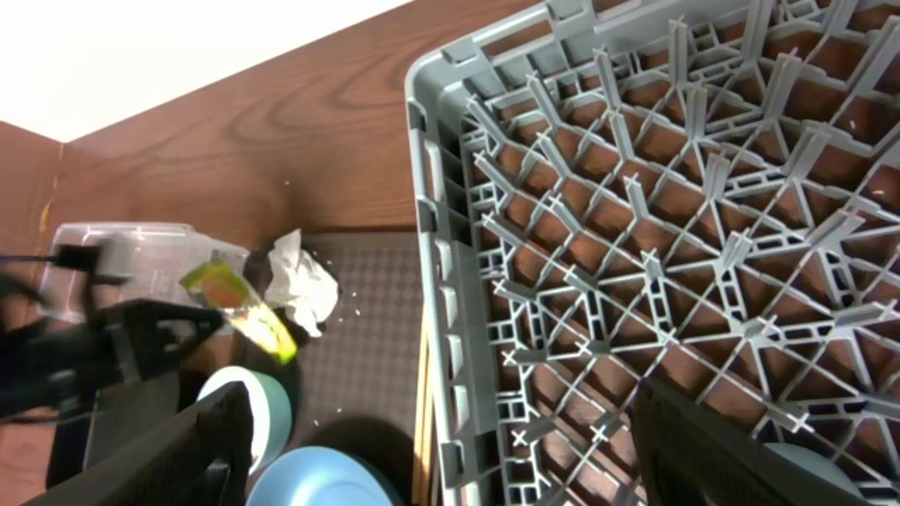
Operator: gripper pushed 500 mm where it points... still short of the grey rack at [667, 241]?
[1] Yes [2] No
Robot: [2]
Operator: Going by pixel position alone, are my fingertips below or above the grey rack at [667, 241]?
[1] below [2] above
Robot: [1]
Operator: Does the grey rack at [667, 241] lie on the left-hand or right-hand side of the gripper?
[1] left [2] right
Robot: [2]
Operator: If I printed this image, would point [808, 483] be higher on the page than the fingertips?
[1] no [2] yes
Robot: [1]
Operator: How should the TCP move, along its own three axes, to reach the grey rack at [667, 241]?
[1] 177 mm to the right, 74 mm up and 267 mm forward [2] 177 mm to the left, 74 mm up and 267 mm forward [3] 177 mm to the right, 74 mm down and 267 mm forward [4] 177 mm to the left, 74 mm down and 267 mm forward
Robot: [3]
